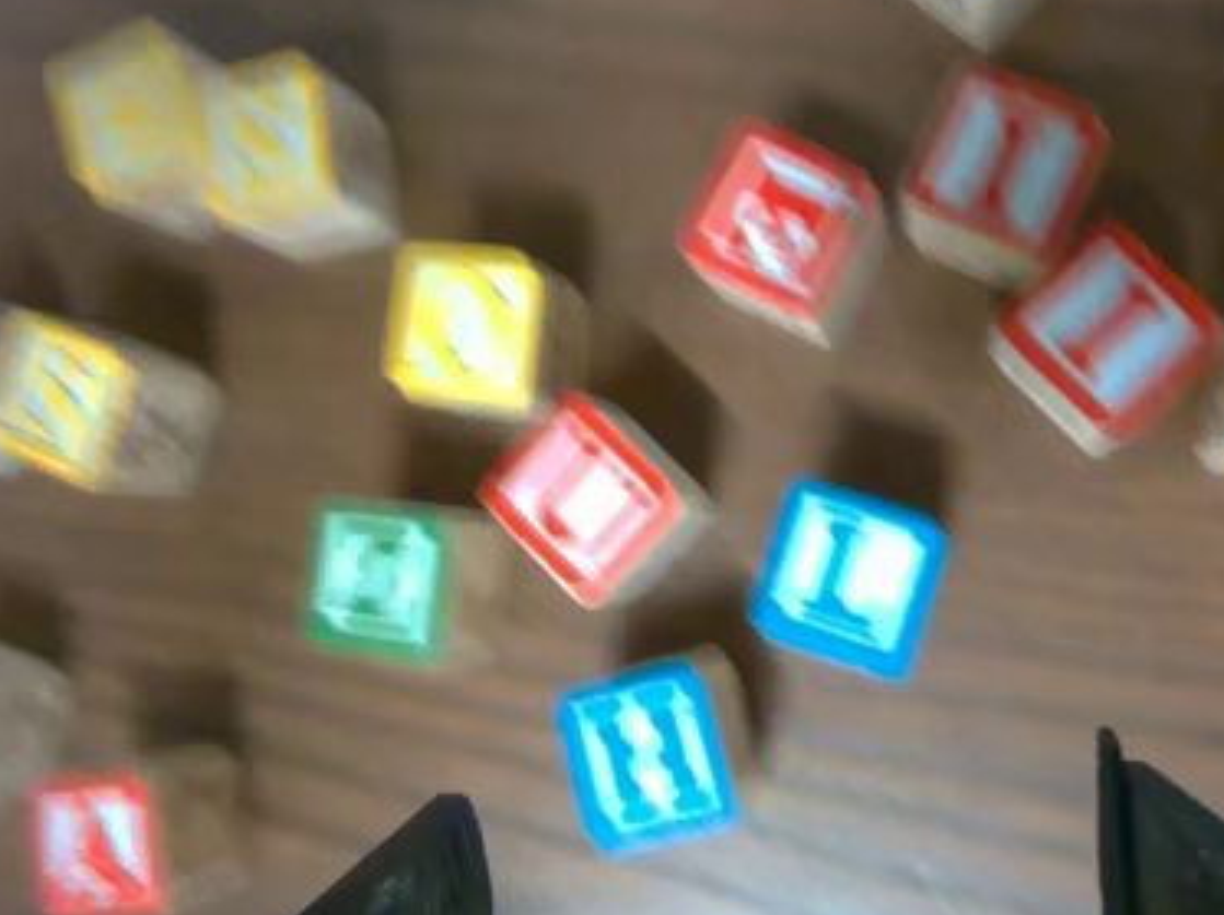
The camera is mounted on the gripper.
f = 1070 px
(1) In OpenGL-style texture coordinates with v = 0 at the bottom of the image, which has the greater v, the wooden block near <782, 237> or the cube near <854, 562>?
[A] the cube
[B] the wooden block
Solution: B
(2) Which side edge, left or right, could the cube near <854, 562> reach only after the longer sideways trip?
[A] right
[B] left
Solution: B
